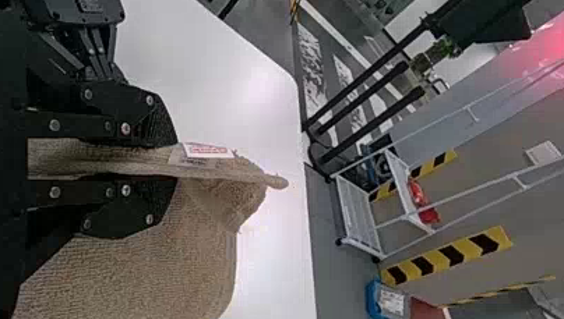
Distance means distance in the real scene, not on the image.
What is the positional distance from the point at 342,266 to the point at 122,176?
188.4 centimetres

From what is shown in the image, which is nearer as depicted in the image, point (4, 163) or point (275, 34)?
point (4, 163)

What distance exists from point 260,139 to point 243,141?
1.56 inches

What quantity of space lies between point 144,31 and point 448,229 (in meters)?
1.947

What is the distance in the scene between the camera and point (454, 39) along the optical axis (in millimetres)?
1700

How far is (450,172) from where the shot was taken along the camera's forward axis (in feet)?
6.679

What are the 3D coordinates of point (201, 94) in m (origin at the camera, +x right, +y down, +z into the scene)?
(-0.129, -0.105, 0.484)

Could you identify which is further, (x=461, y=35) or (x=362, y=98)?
(x=362, y=98)

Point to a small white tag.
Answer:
[207, 149]

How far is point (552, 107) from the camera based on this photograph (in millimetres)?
1729

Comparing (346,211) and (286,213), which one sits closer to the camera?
(286,213)

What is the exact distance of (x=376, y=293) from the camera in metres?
1.830

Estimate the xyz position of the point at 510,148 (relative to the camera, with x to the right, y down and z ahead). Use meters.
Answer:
(1.367, -0.067, 1.806)

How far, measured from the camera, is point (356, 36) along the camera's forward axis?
6.547 meters

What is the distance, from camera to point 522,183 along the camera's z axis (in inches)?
59.91

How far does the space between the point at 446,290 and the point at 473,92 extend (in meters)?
1.437

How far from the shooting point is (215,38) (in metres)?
0.602

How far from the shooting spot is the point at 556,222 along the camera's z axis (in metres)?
1.510
